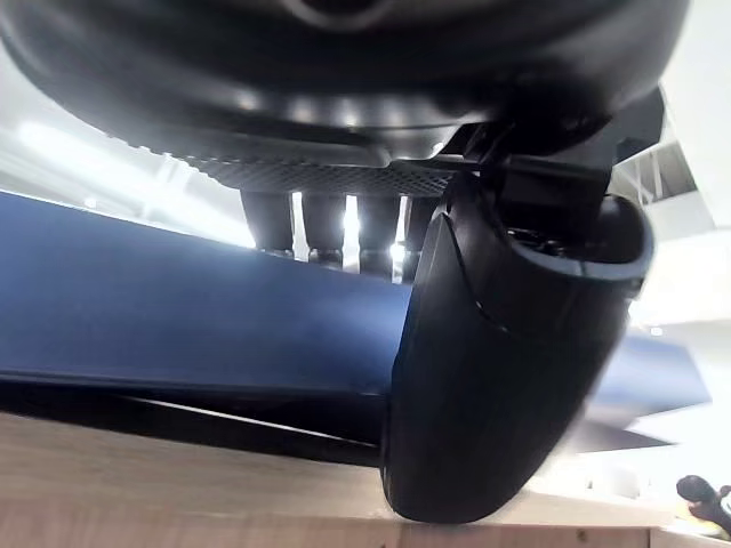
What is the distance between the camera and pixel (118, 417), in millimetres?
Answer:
77
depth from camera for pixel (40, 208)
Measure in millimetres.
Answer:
74
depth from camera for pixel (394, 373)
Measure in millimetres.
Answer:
72
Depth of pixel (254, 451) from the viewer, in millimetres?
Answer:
89
